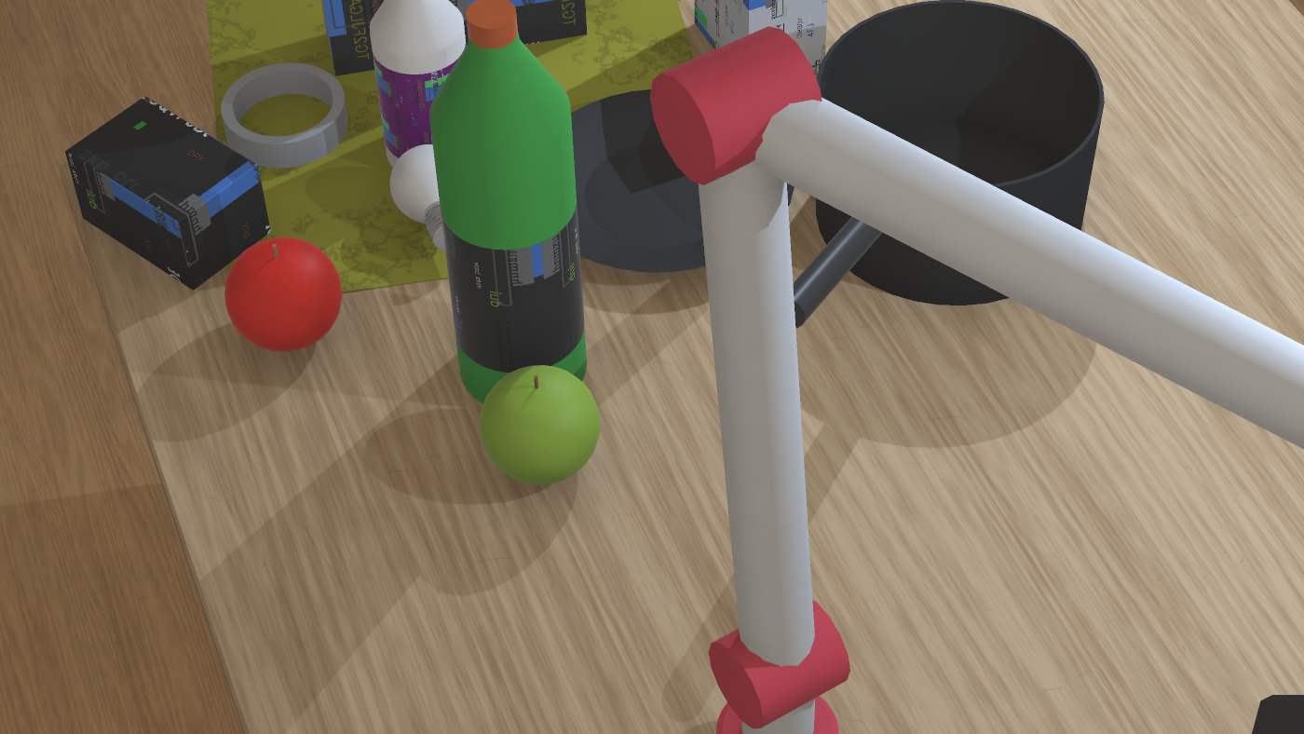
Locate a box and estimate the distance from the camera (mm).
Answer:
[169, 192], 1728 mm

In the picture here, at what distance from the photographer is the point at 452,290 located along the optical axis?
1.623 meters

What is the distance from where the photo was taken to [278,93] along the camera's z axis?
6.229 ft

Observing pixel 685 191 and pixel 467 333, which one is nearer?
pixel 467 333

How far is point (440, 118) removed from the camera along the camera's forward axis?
1514mm

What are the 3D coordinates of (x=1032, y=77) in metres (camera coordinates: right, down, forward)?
(0.278, -0.211, 1.797)

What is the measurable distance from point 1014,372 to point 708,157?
614 millimetres

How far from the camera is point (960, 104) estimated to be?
6.052ft

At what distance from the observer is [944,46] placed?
180.6 centimetres

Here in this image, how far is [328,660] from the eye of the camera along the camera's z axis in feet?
5.034

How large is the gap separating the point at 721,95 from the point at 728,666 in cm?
40.0

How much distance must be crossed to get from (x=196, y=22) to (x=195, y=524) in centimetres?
161.5

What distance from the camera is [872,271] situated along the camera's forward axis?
1735mm

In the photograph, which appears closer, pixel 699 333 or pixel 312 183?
pixel 699 333

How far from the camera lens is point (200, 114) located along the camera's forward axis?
2.990 metres

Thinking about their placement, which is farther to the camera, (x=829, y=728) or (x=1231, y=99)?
(x=1231, y=99)

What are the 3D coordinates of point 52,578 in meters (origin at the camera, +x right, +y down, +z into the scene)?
(-0.611, 0.216, 2.507)

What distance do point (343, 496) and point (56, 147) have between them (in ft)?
4.811
